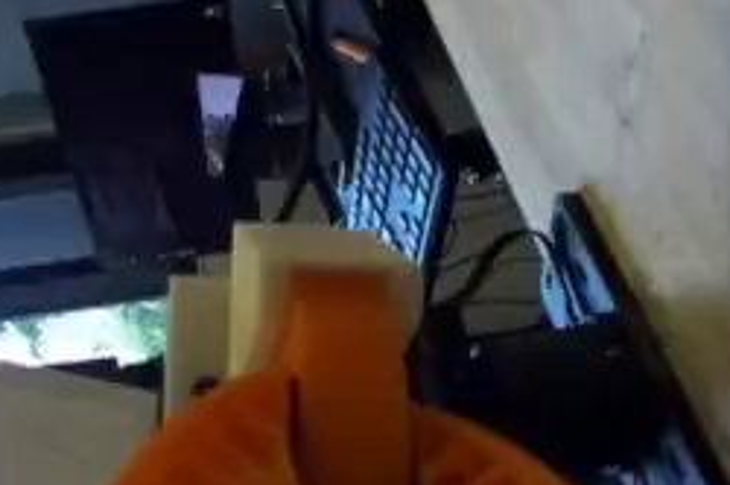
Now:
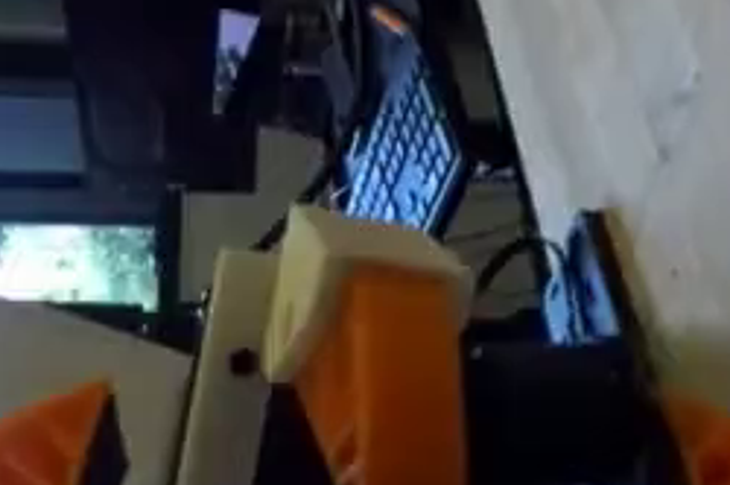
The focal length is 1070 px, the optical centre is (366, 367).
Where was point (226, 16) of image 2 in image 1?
[204, 80]
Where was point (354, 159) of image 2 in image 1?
[344, 191]
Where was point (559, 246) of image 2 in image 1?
[544, 234]
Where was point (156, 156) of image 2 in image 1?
[160, 226]
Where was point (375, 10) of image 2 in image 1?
[336, 43]
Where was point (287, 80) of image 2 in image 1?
[272, 130]
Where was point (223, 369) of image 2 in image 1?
[185, 394]
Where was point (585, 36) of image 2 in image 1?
[534, 22]
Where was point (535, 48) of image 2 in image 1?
[491, 45]
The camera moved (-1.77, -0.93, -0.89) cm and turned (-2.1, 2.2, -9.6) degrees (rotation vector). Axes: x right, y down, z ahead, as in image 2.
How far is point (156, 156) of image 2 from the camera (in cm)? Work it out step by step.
Same point in image 1: (160, 226)
Lens distortion: small
Corrected for the turn = (160, 226) rotated by (2.1, -2.2, 9.6) degrees = (146, 148)
Shift in x = 146 - 156 = -10 px
Pixels from centre = 146 - 366 = -220 px
Depth = (focal length * move right - pixels from centre * move ahead) / shift = (1070 * (-1.77) - (-220) * (-0.89)) / (-10) = (-1893.9 - 195.8) / (-10) = -2089.7 / (-10) = 209.0 cm
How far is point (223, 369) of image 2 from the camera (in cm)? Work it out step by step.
Same point in image 1: (185, 394)
Lens distortion: small
Corrected for the turn = (185, 394) rotated by (2.1, -2.2, 9.6) degrees = (144, 321)
Shift in x = 144 - 223 = -79 px
Pixels from centre = 144 - 366 = -222 px
Depth = (focal length * move right - pixels from centre * move ahead) / shift = (1070 * (-1.77) - (-222) * (-0.89)) / (-79) = (-1893.9 - 197.58) / (-79) = -2091.48 / (-79) = 26.5 cm
